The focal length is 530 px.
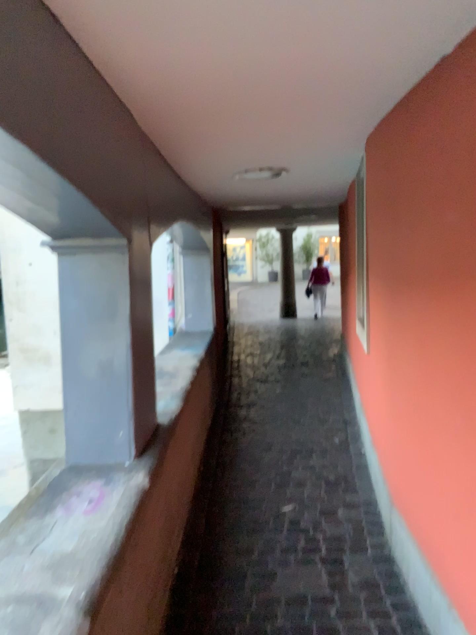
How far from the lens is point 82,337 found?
2.07 m

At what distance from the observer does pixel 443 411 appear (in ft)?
5.82

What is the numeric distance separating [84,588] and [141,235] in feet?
4.26

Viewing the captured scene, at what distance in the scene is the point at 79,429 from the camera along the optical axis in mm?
2115

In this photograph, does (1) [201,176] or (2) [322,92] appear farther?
(1) [201,176]

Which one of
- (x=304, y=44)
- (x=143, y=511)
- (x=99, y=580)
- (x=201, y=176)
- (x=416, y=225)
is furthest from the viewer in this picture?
(x=201, y=176)

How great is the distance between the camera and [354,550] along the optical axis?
7.90 feet

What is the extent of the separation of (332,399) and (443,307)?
3286 millimetres

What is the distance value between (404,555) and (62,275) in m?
1.80

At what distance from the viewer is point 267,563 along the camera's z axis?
2.34m

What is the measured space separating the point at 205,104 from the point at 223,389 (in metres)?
3.29

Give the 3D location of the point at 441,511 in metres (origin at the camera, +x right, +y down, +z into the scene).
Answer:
(0.70, 0.68, 1.81)

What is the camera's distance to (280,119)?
7.48ft

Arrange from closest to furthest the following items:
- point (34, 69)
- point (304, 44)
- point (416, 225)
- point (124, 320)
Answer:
point (34, 69)
point (304, 44)
point (416, 225)
point (124, 320)

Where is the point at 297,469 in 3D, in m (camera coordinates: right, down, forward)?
(0.38, 1.00, 3.35)

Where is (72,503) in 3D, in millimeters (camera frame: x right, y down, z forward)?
(-530, 620, 1706)

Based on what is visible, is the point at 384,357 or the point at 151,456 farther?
the point at 384,357

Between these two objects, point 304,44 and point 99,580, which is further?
point 304,44

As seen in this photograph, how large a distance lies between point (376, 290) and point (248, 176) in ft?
5.34

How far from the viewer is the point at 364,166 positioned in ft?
9.51

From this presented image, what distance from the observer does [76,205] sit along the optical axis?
169 cm

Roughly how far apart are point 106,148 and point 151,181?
785 mm

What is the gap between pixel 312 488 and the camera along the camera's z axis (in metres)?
3.06
